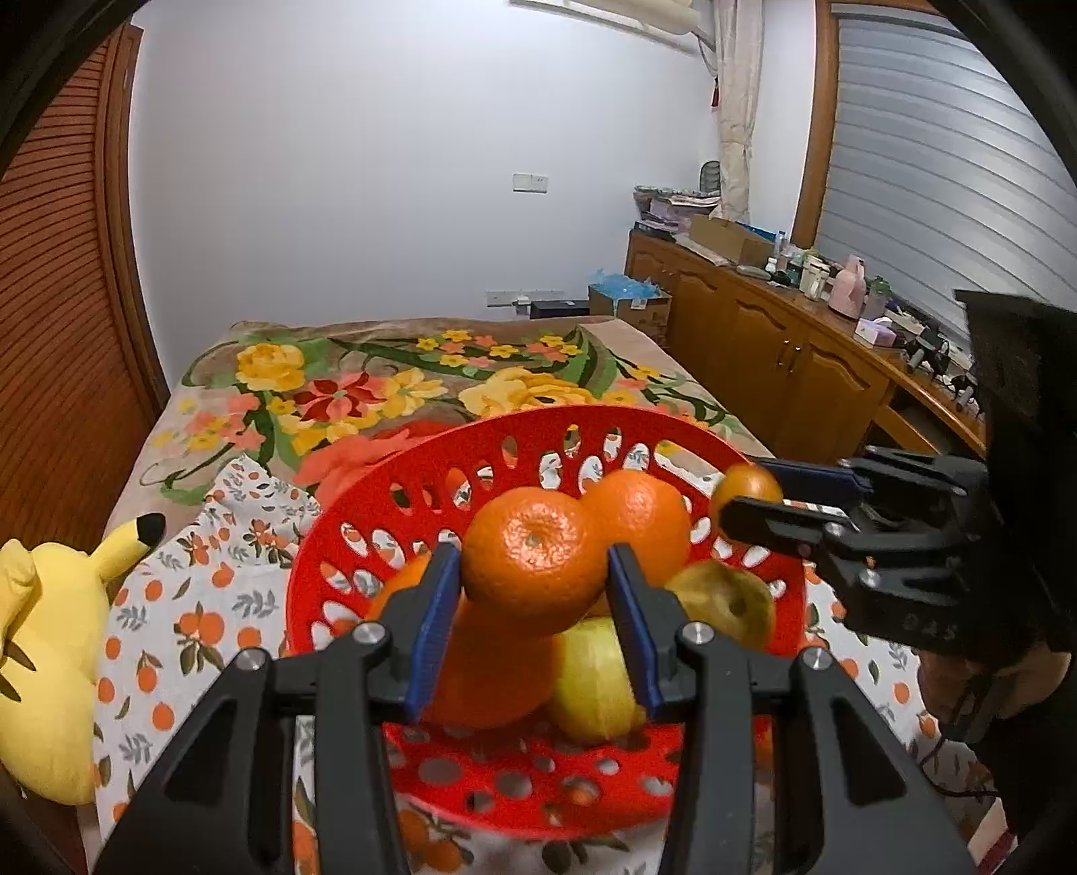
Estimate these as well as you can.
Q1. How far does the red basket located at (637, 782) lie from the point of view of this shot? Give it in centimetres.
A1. 12.2

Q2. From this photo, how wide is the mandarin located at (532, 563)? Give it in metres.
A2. 0.042

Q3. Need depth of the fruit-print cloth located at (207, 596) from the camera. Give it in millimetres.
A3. 216

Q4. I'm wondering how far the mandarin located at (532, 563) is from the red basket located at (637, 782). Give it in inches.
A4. 4.5

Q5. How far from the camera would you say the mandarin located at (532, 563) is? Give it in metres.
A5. 0.106

